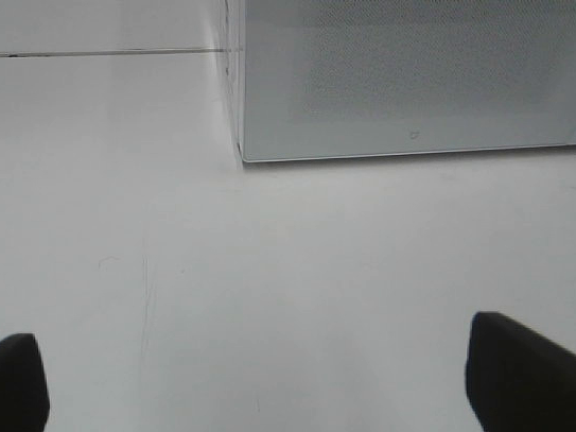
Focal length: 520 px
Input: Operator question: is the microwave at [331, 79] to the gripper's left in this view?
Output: no
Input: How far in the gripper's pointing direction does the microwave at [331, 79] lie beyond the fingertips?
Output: about 37.8 centimeters
